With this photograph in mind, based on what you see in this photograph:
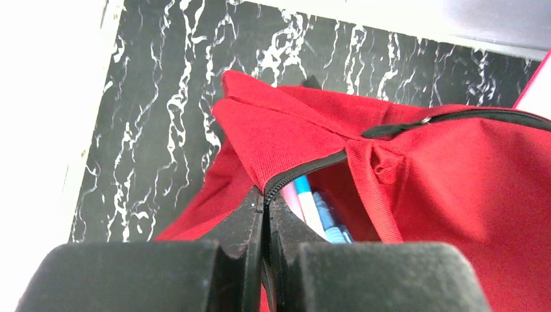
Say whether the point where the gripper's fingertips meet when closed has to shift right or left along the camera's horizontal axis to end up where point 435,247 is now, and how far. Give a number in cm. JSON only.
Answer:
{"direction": "right", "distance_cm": 2.2}

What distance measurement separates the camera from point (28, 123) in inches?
14.07

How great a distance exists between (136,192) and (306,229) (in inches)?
15.18

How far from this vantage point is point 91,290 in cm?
3.0

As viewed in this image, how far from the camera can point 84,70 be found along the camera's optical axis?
1.390 ft

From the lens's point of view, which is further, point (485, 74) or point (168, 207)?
point (485, 74)

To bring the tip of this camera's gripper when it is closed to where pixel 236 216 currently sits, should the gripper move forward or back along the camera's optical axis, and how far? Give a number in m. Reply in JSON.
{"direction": "back", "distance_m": 0.050}

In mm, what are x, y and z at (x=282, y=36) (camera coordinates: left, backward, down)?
(-19, -448, -195)

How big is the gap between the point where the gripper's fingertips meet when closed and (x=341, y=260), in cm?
11.8

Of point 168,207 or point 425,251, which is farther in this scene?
point 168,207

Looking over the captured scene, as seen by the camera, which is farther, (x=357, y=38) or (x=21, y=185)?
(x=357, y=38)

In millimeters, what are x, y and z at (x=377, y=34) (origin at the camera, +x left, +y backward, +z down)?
(-176, -460, -205)

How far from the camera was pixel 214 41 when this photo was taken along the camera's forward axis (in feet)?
1.442

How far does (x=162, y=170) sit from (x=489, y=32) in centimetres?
57.4

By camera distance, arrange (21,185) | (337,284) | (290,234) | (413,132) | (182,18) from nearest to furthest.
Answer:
(337,284), (290,234), (413,132), (21,185), (182,18)

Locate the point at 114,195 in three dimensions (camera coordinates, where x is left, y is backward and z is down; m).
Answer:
(0.228, -0.408, 0.054)

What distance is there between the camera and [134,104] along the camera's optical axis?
1.385ft

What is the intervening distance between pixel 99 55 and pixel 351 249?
19.91 inches

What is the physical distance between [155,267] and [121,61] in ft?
1.566

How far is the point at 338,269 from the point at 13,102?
44.4 cm

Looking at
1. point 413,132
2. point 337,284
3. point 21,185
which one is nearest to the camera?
point 337,284

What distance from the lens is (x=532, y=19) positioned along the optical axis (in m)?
0.427

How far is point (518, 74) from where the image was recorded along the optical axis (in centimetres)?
47.1

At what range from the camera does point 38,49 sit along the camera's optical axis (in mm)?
357

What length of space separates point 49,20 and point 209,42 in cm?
20.9

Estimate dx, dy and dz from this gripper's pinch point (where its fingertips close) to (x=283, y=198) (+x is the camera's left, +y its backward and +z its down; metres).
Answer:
(-0.008, 0.028, -0.001)

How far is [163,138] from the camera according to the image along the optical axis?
42.1 cm
